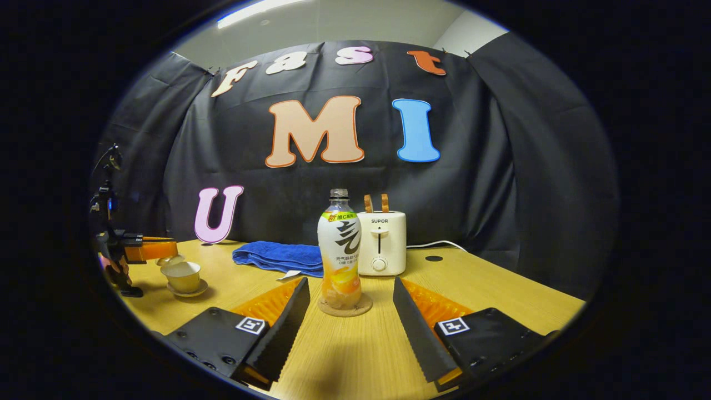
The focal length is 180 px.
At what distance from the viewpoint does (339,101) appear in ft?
2.19

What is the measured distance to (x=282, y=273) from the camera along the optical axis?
0.39 m

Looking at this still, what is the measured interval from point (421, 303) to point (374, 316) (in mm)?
174

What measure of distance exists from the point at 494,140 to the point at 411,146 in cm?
57.7

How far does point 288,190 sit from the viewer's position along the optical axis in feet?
2.35

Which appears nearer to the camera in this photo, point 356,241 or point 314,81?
point 356,241

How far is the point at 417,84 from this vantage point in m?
0.73

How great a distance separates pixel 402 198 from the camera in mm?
722

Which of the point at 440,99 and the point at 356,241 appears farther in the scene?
the point at 440,99

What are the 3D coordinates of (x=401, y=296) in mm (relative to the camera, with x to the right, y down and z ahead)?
(35, 82, 118)

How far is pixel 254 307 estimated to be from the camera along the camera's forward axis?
8.3 cm

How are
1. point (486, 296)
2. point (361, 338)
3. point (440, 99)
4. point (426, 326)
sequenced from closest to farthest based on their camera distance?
1. point (426, 326)
2. point (361, 338)
3. point (486, 296)
4. point (440, 99)

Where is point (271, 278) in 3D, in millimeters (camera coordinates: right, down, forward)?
(-203, 200, 355)

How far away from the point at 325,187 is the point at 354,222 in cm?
50.9

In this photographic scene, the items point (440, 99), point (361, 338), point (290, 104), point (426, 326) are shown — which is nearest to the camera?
point (426, 326)

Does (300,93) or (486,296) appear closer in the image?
(486,296)

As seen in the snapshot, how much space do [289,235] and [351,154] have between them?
0.48 metres

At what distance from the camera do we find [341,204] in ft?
0.78

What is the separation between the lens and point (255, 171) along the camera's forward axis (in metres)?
0.71

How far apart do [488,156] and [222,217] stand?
1.42m

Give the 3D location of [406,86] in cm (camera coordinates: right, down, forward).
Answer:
(26.2, -70.6, 72.0)

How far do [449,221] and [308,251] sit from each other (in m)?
0.62

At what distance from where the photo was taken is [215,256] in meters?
0.46
